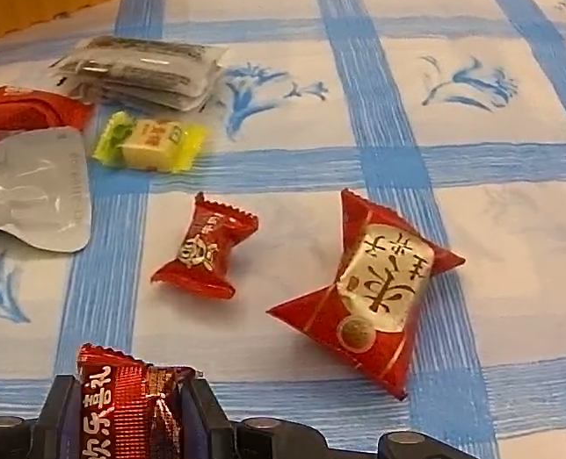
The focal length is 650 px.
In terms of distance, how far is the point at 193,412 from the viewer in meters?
0.115

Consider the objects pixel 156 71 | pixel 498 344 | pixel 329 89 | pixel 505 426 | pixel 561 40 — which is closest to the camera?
pixel 505 426

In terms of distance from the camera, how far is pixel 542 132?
30.0 centimetres

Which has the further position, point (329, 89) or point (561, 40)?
point (561, 40)

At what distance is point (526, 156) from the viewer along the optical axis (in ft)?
0.945

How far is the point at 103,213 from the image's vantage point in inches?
10.33

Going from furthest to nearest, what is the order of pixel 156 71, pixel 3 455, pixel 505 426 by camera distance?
pixel 156 71 → pixel 505 426 → pixel 3 455

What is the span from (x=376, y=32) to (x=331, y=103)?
7.2cm

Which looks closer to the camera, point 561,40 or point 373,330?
point 373,330

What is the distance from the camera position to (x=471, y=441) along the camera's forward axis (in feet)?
0.655

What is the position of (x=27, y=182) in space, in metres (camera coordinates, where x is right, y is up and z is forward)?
(-0.102, 0.019, 0.249)

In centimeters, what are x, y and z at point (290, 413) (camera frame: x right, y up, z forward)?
(0.4, -5.9, 20.6)

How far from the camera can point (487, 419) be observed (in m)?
0.205

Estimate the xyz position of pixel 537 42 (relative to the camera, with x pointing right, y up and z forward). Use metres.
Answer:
(0.153, 0.106, 0.354)

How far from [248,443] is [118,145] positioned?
0.666 ft

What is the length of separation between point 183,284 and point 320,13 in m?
0.209

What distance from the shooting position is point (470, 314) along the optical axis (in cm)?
23.2

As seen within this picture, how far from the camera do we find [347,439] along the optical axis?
200 mm

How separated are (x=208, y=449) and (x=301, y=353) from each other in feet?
0.408

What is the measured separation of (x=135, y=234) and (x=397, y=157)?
0.388 ft

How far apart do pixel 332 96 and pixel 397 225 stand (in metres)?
0.113

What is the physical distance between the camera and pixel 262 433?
96mm
